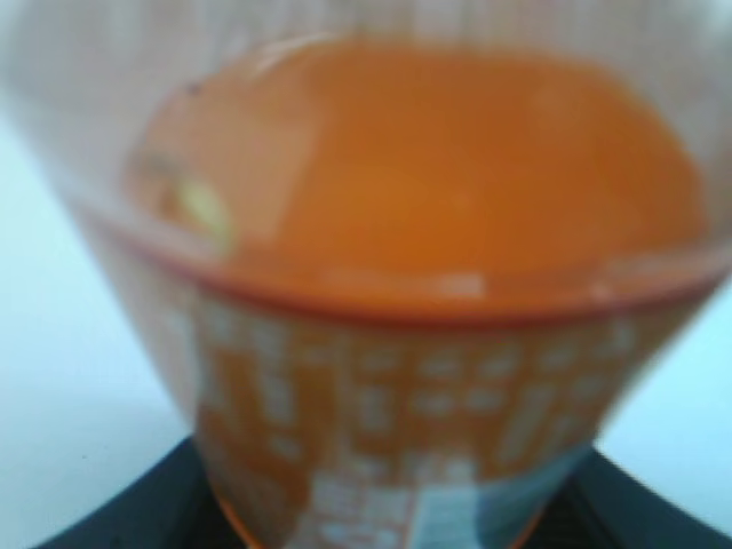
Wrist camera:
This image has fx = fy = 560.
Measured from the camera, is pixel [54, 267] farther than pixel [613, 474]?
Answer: yes
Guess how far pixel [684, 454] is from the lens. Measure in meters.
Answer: 0.174 m
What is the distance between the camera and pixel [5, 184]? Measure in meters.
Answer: 0.261 m
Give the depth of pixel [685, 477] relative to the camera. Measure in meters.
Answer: 0.169 m
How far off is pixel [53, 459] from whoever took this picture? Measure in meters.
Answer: 0.174 m
